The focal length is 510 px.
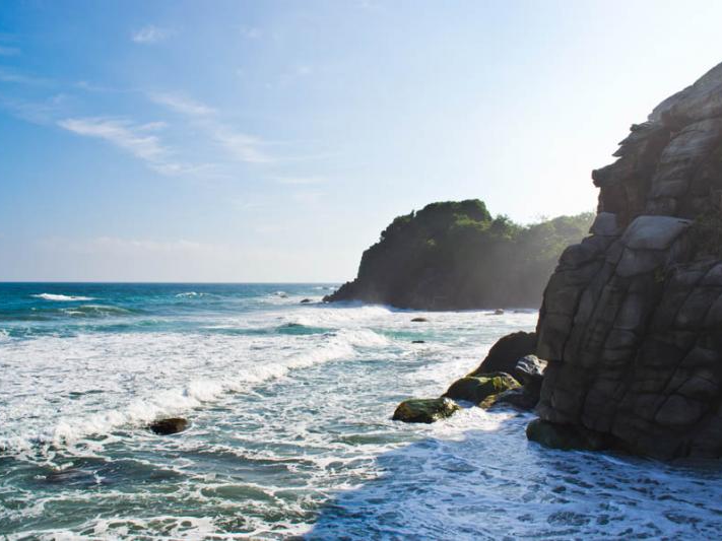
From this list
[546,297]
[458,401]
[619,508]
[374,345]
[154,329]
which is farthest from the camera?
[154,329]

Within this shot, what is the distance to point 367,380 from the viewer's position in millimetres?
20204

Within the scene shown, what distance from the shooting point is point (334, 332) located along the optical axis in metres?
36.0

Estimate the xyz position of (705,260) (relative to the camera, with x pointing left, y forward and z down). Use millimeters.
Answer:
(-7181, 10787, -211)

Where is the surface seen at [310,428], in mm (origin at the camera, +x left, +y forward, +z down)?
(1356, 13416, 4218)

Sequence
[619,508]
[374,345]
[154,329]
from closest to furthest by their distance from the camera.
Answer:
[619,508]
[374,345]
[154,329]

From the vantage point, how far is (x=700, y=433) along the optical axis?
1012cm

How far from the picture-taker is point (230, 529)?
25.5 feet

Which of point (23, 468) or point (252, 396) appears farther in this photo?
point (252, 396)

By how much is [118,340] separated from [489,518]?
29.0m

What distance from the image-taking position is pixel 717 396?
10.0m

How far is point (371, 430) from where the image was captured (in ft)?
43.1

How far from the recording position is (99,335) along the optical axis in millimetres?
34198

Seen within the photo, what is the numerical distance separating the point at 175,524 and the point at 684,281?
1055cm

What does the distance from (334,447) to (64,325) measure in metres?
37.1

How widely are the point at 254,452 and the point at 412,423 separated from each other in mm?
4436

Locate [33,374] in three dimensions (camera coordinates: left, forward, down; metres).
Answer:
(13.20, 19.94, 4.17)

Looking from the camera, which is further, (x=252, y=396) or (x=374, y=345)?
(x=374, y=345)

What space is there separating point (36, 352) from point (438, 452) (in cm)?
2332

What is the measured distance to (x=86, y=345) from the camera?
28779 millimetres

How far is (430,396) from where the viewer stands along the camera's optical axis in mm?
17112

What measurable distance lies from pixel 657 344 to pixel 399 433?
6.17 meters

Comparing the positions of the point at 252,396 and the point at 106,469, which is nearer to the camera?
the point at 106,469
